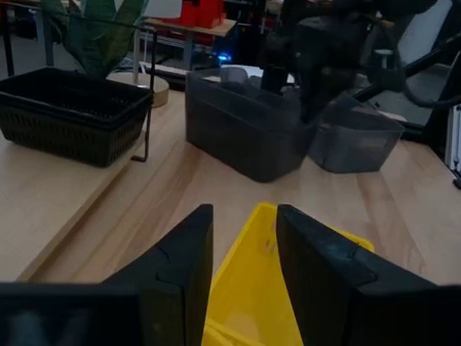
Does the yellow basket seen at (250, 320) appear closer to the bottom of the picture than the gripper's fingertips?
yes

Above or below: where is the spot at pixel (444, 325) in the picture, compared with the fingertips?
below

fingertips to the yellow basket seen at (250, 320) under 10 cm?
no

